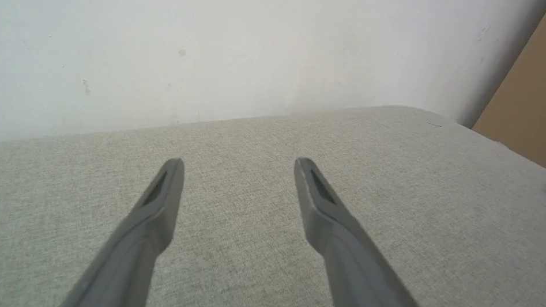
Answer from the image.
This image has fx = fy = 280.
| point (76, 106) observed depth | 34.7 centimeters |
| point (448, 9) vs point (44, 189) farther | Point (448, 9) |
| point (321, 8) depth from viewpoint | 44.4 centimeters |
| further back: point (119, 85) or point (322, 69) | Point (322, 69) |
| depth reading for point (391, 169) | 27.6 centimeters |
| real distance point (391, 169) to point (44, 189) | 28.1 centimeters |
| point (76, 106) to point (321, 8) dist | 38.6 centimeters |
